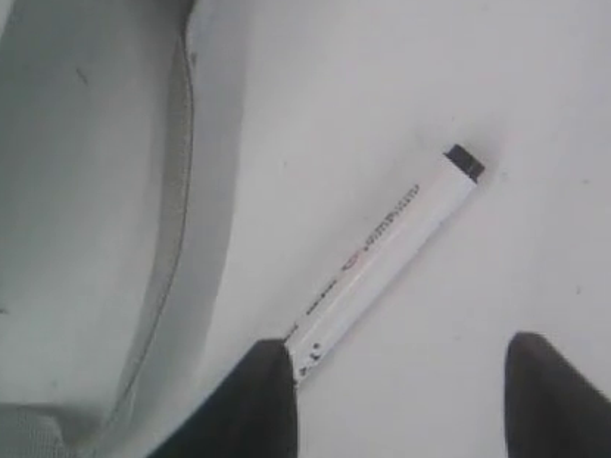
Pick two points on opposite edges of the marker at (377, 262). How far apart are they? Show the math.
True span ≈ 1.4 cm
Endpoints: (358, 246), (395, 277)
Span in pixels = √((395 - 358)² + (277 - 246)²) = 48 px
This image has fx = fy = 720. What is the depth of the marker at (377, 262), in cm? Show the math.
Depth = focal length · true span / span in pixels = 720 · 1.4 / 48 = 21.0 cm
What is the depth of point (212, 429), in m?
0.089
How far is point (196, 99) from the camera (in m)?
0.216
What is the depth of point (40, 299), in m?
0.224
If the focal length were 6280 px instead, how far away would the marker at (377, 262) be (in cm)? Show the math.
Depth = focal length · true span / span in pixels = 6280 · 1.4 / 48 = 183.2 cm
